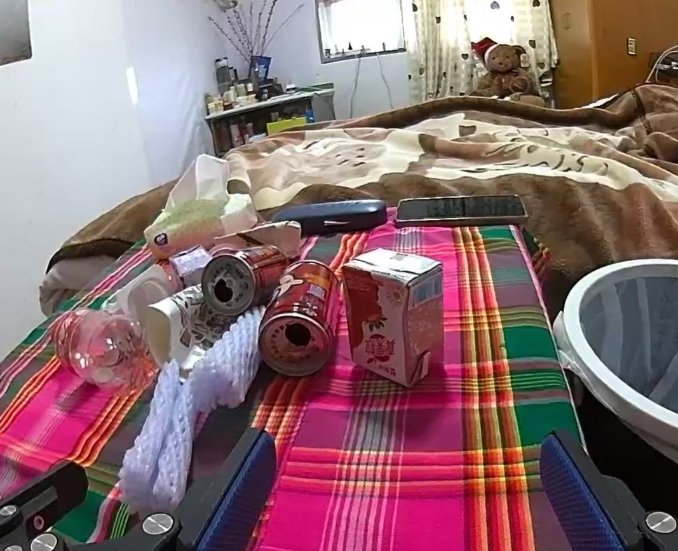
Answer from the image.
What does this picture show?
A gripper faces a table with a bright plaid cloth, where empty cans, a drink carton and other litter sit in front of a bed.
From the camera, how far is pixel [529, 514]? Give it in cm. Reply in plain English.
The camera is 15.7cm from pixel [529, 514].
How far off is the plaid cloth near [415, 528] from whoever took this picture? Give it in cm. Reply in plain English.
The plaid cloth near [415, 528] sits about 16.6cm away.
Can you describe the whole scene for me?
In a bedroom, a table covered with a colourful plaid cloth holds opened cans, a red and white carton, a clear plastic bottle, white foam netting, a pack of tissues, a dark case and a phone-like device. A white-rimmed bin stands to the right, and two gripper fingers reach in from the bottom. Behind the table is a bed with a brown and cream blanket, with a teddy bear by the curtains and a cluttered shelf in the corner.
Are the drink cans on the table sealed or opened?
They are opened.
